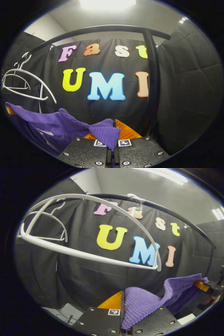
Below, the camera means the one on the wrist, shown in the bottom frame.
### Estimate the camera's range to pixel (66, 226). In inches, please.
33.4 inches

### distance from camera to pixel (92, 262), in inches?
29.2 inches

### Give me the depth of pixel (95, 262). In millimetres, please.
738 millimetres

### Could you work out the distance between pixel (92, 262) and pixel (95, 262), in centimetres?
3.7 centimetres

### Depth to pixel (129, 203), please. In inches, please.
33.7 inches

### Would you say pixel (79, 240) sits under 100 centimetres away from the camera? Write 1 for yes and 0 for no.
1

